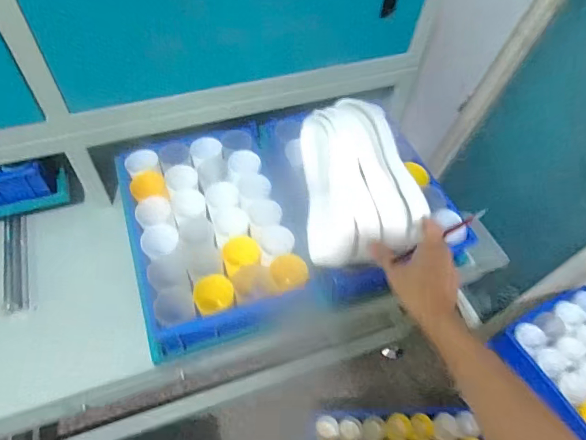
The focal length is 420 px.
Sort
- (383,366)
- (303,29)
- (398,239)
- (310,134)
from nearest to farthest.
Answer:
(398,239) < (310,134) < (303,29) < (383,366)

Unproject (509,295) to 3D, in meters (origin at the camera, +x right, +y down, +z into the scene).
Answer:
(0.667, 0.233, 1.311)

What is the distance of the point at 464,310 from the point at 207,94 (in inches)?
41.97

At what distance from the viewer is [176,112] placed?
90.1 centimetres

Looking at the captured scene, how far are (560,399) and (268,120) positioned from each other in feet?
2.842

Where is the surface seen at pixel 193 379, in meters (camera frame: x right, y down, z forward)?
(-0.301, 0.481, 1.261)

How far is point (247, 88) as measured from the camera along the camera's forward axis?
93.6 cm

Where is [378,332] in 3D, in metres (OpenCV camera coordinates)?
(0.279, 0.368, 1.382)

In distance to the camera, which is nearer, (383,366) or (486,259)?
(486,259)

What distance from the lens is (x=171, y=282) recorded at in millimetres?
693

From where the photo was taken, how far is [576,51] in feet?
3.554

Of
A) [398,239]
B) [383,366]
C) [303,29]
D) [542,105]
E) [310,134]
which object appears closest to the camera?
[398,239]

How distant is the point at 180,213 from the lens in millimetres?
790

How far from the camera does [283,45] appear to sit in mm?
886

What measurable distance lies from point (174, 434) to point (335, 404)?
49.1 cm

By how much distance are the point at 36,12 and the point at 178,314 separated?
1.672 ft

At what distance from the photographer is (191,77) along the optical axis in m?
0.872

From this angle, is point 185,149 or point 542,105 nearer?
point 185,149

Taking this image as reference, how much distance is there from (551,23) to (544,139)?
299 millimetres

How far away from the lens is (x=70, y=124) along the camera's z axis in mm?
778

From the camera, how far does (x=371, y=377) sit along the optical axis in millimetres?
1352

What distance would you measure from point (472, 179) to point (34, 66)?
123.7 cm

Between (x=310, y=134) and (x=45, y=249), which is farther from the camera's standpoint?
(x=45, y=249)
